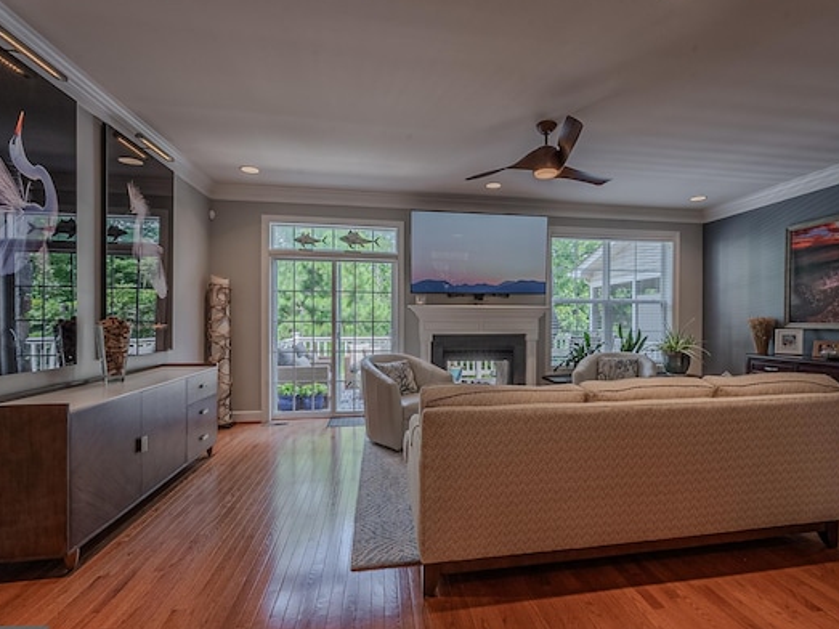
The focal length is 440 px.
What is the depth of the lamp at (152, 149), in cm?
336.6
